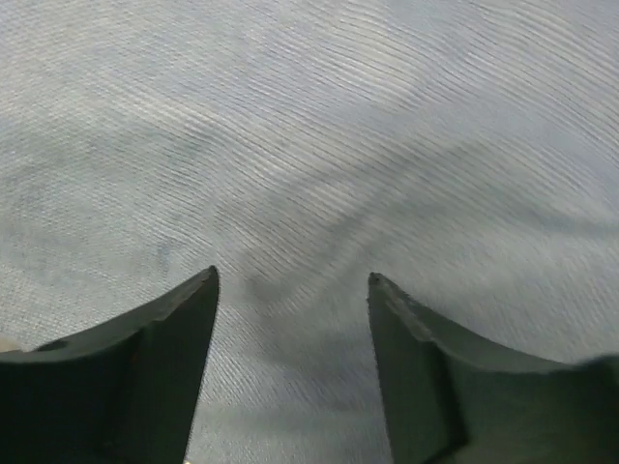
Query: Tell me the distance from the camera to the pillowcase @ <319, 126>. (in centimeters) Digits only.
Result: 15.5
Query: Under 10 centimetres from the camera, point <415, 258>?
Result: No.
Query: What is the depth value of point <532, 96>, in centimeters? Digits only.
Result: 15.3
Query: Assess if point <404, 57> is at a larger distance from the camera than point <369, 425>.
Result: No.
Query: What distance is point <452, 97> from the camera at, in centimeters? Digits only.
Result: 15.5
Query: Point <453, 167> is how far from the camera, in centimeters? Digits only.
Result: 15.3
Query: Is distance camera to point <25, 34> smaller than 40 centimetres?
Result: Yes.
